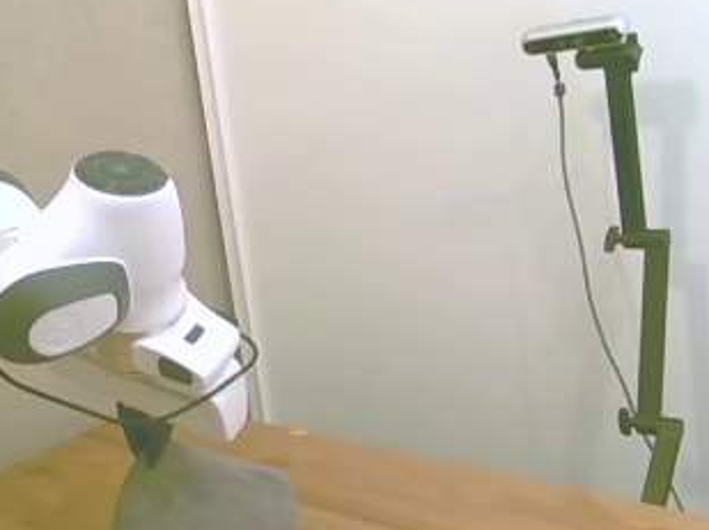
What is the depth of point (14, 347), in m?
0.638
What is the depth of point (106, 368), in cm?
80.4
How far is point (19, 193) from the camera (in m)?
0.706
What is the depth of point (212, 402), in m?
0.751
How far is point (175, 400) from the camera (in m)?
0.785
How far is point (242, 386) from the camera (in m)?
0.776
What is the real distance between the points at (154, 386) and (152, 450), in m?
0.106
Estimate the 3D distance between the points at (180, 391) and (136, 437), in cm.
11.4
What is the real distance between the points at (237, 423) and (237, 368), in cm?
5.1
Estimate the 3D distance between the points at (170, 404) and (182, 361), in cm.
8.0
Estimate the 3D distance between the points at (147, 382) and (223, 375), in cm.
7.7
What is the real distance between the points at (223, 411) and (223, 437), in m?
0.037
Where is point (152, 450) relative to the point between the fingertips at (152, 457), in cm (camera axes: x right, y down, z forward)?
0.5, -1.2, -3.0
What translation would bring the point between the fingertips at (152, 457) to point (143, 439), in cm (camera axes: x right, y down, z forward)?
-0.4, -2.3, -3.1
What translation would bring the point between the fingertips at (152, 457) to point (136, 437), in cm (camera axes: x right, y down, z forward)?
-1.1, -2.5, -3.2
